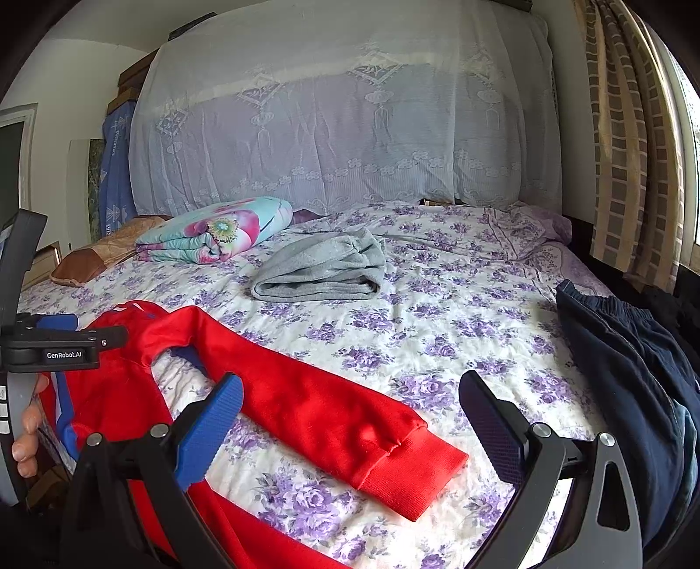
1. If a slot were just wide enough for the grey garment located at (324,265) to pass through, could the ribbed cuff pass through it too?
Yes
2. If the ribbed cuff rested centered on top of the grey garment located at (324,265), would it hide the grey garment located at (324,265) from a camera looking straight down?
No
